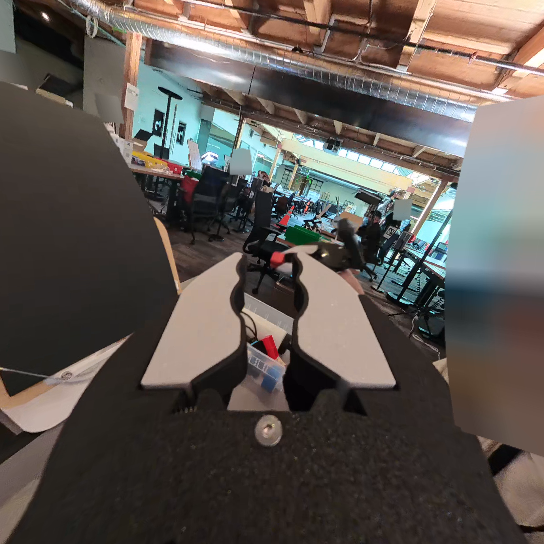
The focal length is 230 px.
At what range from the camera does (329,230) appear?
319.6 cm

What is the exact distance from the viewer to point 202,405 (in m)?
0.056

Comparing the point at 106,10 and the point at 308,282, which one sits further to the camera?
the point at 106,10

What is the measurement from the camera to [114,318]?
0.388 m

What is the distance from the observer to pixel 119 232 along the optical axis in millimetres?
424

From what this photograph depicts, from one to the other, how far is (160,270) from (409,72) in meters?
4.553

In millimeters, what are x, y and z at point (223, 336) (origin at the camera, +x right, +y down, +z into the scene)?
(-16, 21, 75)

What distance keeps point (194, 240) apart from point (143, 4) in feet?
14.538

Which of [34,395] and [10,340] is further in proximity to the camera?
[34,395]

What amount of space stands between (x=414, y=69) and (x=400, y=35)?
0.462 m

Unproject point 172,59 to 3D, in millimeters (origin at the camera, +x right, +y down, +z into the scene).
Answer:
(-1945, -4146, 4444)

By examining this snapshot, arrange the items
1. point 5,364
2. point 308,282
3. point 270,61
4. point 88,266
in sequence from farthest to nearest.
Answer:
point 270,61 → point 88,266 → point 5,364 → point 308,282

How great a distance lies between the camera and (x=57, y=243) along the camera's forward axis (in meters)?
0.333

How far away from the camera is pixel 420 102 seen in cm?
301.5

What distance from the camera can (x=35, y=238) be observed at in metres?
0.312

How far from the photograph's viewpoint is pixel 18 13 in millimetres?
4780

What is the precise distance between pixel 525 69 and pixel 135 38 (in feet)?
19.532
